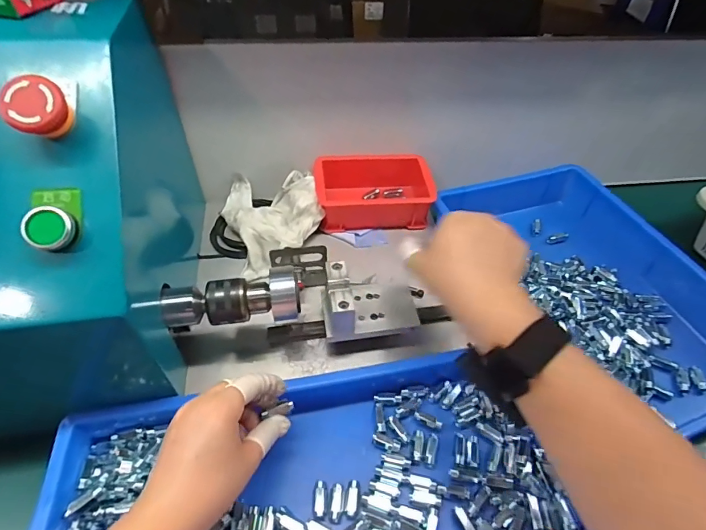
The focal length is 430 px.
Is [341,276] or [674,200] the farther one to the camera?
[674,200]

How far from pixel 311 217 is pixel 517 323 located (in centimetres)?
30.0

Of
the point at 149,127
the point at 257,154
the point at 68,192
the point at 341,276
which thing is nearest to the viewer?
the point at 68,192

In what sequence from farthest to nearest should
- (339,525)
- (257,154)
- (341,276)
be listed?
(257,154) → (341,276) → (339,525)

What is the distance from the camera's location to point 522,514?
0.351 metres

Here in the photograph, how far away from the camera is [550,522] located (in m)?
0.345

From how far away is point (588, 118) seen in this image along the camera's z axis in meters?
0.606

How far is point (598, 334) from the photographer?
0.466 metres

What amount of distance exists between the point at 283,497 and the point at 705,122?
709 mm

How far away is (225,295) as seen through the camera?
0.375 metres

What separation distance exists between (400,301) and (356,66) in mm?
287

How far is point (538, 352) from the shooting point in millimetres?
276

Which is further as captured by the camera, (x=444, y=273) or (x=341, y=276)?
(x=341, y=276)

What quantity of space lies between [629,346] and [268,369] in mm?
390

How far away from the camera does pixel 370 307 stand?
17.17 inches

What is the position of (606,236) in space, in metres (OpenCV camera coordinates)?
(0.358, -0.040, 0.583)

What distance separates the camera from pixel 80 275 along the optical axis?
11.80 inches

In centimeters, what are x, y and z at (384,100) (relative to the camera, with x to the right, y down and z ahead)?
(4.2, -21.4, 55.3)

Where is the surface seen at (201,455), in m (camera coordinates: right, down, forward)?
(-0.100, 0.127, 0.289)

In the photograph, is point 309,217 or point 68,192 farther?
point 309,217

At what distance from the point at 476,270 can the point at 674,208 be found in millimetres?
473

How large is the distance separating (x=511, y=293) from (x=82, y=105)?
33.7 cm

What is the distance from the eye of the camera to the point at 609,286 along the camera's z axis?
0.518 meters
